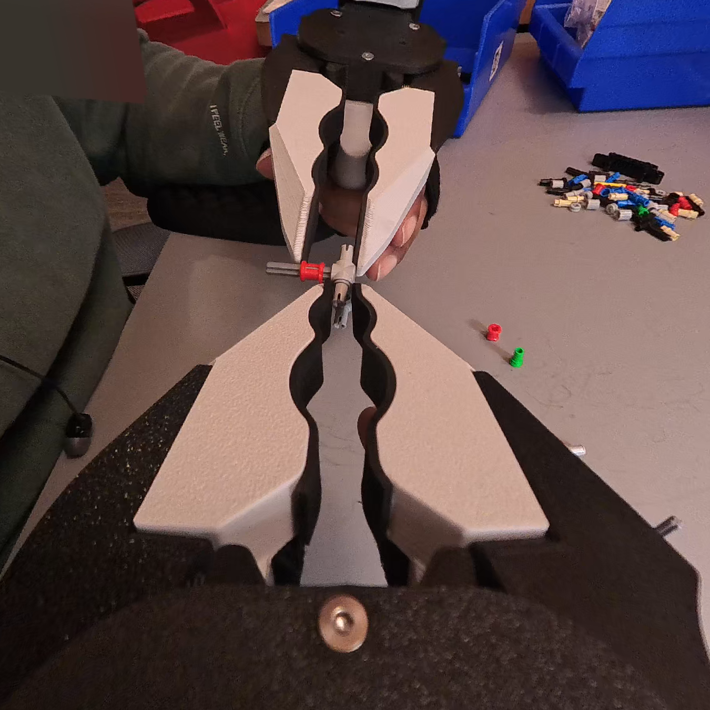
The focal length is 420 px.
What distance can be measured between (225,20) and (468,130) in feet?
1.887

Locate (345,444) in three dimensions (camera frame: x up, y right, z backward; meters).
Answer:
(-0.045, -0.005, -0.220)

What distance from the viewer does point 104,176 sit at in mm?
351

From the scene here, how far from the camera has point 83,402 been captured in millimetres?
241

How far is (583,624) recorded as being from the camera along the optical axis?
0.185 ft

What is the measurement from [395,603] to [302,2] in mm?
544

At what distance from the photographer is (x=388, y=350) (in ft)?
0.333

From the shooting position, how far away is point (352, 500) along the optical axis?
0.202 meters

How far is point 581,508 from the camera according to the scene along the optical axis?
6.9 centimetres

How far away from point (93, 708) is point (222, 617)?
0.045 ft

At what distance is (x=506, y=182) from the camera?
35.9cm

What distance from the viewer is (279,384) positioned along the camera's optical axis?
9.1 centimetres

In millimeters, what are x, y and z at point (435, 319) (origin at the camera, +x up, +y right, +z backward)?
(23, 50, -268)

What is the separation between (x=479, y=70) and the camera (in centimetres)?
37.4

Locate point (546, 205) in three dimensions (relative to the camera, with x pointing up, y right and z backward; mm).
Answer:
(120, 153, -334)

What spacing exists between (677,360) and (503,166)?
0.736ft
